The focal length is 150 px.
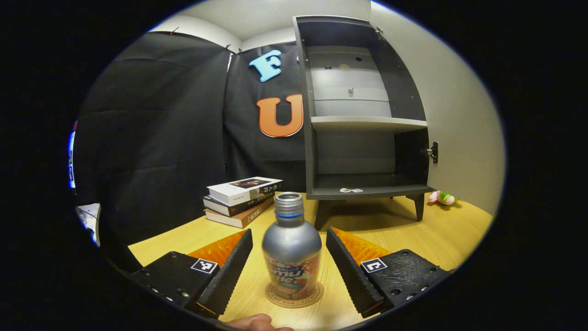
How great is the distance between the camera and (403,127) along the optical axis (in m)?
0.309

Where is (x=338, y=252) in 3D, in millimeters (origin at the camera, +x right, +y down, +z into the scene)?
(41, 85, 104)

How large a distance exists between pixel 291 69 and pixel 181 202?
116.4 centimetres

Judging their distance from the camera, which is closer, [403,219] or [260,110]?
[403,219]

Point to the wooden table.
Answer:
[441, 234]

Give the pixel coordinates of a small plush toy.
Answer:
(442, 197)

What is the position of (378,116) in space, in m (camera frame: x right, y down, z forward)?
(0.370, -0.246, 0.512)

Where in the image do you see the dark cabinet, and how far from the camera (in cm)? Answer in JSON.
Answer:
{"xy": [363, 122], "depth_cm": 29.4}

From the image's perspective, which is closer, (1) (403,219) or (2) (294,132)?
(1) (403,219)

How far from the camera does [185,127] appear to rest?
2.137 feet

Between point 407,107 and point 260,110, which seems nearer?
point 407,107

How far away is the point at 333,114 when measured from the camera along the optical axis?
0.559 metres

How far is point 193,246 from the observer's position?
0.262m

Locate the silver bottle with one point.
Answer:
(291, 248)

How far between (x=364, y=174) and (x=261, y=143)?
58.3cm

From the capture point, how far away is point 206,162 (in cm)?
76.7

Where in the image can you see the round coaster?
(294, 303)

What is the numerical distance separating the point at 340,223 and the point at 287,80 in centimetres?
92.7

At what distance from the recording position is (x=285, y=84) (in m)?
0.793

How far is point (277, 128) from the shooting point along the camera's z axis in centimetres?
80.4

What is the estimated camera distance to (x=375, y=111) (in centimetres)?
51.1

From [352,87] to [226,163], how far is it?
0.853 meters
